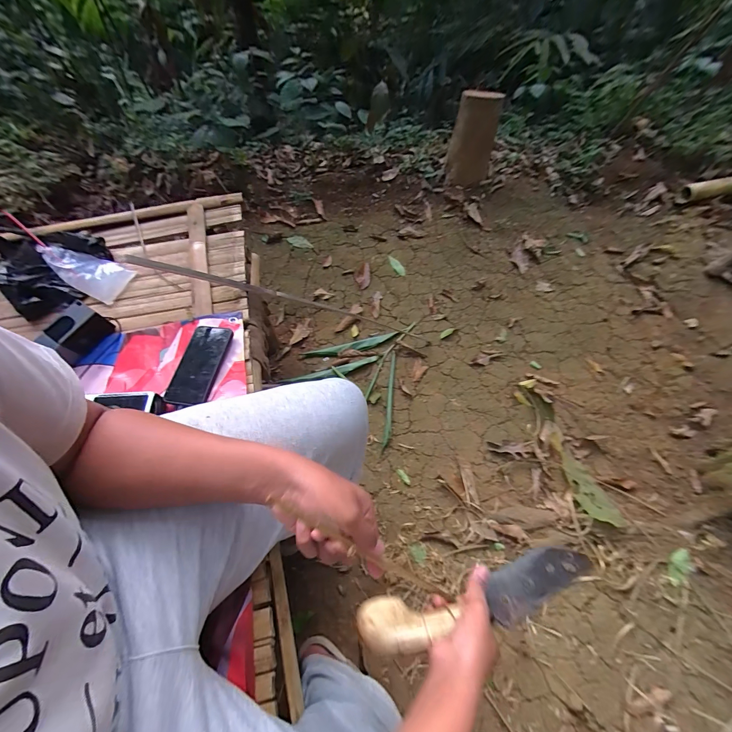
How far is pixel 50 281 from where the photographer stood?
686 millimetres

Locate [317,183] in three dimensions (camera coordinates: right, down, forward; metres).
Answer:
(-0.225, -0.848, 1.545)

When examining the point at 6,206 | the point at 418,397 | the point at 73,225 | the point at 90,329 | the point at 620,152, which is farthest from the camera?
the point at 620,152

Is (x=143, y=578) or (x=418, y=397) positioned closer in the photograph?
(x=143, y=578)

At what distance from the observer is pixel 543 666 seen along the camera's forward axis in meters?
0.755

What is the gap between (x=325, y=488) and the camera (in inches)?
12.70

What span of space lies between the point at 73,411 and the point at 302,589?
727 millimetres

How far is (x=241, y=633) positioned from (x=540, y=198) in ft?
6.044

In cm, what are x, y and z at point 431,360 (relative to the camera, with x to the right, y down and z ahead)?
(22.5, -1.7, 114.2)

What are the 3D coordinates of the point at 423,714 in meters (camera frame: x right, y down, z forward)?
(0.057, 0.347, 0.330)

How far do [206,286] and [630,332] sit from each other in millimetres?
1392

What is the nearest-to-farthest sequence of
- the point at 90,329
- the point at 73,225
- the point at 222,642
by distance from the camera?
1. the point at 222,642
2. the point at 90,329
3. the point at 73,225

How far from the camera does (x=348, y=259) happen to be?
4.420ft

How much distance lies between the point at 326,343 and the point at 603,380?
954 mm

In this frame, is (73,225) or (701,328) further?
(701,328)

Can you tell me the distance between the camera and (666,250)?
1371 millimetres

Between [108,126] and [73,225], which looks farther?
[108,126]

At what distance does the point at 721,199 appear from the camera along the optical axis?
149.5 cm

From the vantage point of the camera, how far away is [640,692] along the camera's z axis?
73.0cm

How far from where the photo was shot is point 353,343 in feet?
3.827

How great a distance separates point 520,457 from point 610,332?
61.8cm

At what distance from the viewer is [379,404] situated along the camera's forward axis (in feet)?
3.513

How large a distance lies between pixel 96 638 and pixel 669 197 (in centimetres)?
227.6
